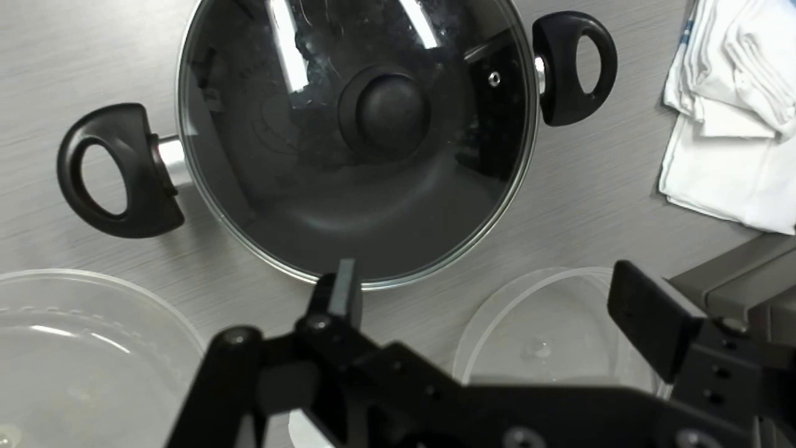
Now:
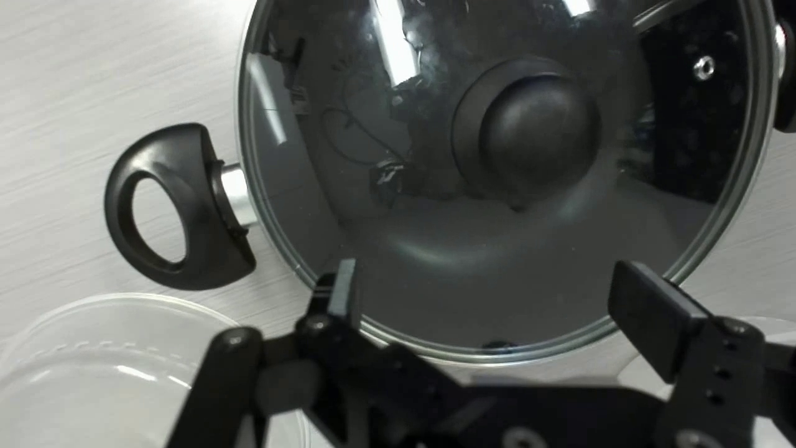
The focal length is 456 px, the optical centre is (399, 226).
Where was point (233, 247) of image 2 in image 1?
[168, 203]
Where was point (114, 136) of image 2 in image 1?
[37, 122]
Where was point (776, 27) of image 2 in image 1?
[535, 57]
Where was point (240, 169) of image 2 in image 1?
[177, 140]
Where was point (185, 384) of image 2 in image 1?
[110, 341]
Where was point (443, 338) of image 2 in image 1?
hidden
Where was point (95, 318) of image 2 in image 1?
[12, 289]
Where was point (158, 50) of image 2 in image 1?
[84, 49]
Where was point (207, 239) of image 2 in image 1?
[147, 194]
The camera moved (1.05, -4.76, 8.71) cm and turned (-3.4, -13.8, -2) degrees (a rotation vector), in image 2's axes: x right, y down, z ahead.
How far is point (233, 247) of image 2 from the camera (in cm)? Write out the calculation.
Match in image 1: (168, 203)
Lens distortion: small
Without the rotation = (168, 203) rotated by (3.4, 13.8, 2) degrees = (294, 173)
Shift in y = 173 − 247 = -74 px
Pixels from centre = 173 − 226 = -53 px
Depth = (focal length × move down − pixels from centre × move ahead) ÷ shift = (456 × (-4.76) − (-53) × 8.71) ÷ (-74) = (-2170.56 − (-461.63)) ÷ (-74) = -1708.93 ÷ (-74) = 23.1 cm
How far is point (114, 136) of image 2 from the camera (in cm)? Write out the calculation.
Match in image 1: (37, 122)
Lens distortion: small
Without the rotation = (37, 122) rotated by (3.4, 13.8, 2) degrees = (190, 100)
Shift in x = 190 − 114 = 76 px
Pixels from centre = 190 − 399 = -209 px
Depth = (focal length × move right − pixels from centre × move ahead) ÷ shift = (456 × 1.05 − (-209) × 8.71) ÷ 76 = (478.8 − (-1820.39)) ÷ 76 = 2299.19 ÷ 76 = 30.3 cm
